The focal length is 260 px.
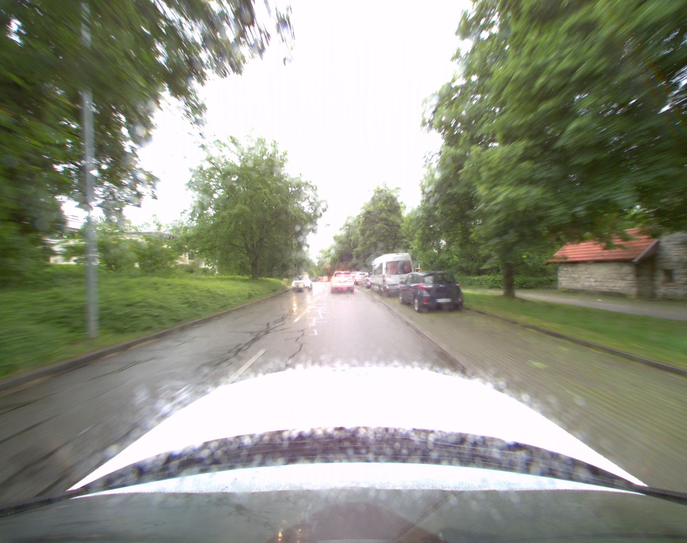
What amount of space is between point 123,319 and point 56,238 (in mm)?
8448

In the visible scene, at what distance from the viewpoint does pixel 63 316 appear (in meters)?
6.19

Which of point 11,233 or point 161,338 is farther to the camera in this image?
point 11,233

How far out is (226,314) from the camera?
35.9ft

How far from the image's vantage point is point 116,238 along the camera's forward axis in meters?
16.0

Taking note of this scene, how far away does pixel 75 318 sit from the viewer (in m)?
6.38

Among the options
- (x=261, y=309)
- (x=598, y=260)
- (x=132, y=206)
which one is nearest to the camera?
(x=261, y=309)

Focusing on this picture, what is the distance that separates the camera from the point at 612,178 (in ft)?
17.8

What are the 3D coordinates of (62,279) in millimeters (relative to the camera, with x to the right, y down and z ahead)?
(-9328, 309, 8403)

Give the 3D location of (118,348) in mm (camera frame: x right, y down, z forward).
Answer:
(-5206, 1755, 5828)

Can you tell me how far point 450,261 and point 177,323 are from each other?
30833mm

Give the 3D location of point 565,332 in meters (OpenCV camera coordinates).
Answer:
(4.51, 1.28, 5.34)

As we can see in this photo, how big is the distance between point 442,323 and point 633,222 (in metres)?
8.84

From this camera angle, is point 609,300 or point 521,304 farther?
point 609,300

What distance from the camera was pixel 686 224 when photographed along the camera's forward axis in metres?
6.32

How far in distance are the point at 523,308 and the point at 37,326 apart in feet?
40.7

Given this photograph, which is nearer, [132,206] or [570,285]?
[132,206]

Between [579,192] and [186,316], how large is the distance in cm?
1153

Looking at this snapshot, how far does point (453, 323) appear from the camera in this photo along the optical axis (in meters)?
7.12

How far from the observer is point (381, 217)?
37243 mm

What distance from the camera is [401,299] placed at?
1200 centimetres

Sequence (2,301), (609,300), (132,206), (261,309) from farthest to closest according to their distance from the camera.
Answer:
(609,300)
(132,206)
(261,309)
(2,301)

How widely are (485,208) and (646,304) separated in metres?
14.5
